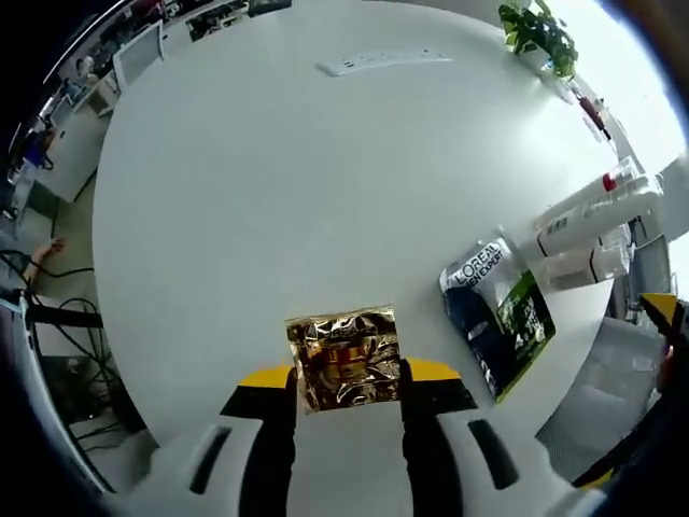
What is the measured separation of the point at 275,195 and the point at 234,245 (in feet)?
0.199

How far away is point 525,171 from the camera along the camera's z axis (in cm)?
23.7

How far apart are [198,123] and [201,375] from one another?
0.318m

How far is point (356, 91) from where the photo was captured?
24.8 cm

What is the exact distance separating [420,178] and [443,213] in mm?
44

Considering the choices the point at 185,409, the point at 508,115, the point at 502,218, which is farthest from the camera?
the point at 508,115

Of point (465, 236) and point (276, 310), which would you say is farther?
point (465, 236)

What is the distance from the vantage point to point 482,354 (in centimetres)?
16.7

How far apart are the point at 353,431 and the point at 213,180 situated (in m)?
0.284

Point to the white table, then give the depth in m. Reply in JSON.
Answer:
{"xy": [269, 194], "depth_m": 0.203}

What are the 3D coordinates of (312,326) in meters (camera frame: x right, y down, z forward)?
(-0.018, 0.034, 0.107)

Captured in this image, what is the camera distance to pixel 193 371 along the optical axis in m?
0.159

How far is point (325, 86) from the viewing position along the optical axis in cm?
24.8

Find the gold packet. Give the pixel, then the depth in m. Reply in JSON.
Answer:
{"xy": [345, 359], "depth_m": 0.103}

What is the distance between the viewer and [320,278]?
188mm

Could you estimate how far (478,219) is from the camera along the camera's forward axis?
8.26 inches

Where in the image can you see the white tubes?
(590,221)

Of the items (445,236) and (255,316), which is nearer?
(255,316)

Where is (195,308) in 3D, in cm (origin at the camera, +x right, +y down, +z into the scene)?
(-14.3, 4.7, 17.4)

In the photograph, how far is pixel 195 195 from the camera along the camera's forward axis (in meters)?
0.200
